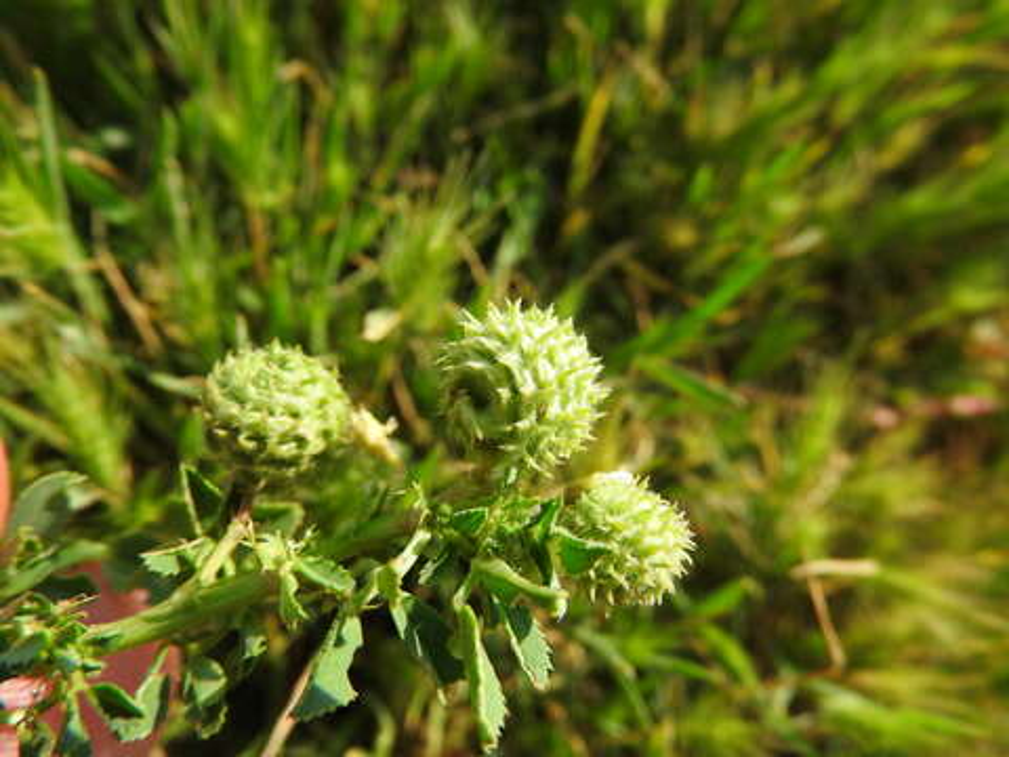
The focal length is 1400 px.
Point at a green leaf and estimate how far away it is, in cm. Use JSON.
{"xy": [331, 671], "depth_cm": 10.3}
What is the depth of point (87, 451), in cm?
13.0
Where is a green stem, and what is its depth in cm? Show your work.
Location: (183, 612)
Endpoints: (85, 640), (274, 581)
Span in pixels = sqrt((274 - 85)^2 + (640 - 581)^2) = 198 px
Actual span ≈ 1.5 cm
Distance from the camera = focal length * actual span / span in pixels = 1400 * 1.5 / 198 = 10.6 cm
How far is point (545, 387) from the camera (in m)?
0.10
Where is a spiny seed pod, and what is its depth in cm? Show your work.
Location: (522, 387)
Endpoints: (461, 318), (577, 451)
Span in pixels = sqrt((577 - 461)^2 + (451 - 318)^2) = 176 px
Actual span ≈ 1.3 cm
Distance from the camera = focal length * actual span / span in pixels = 1400 * 1.3 / 176 = 10.3 cm
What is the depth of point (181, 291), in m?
0.14
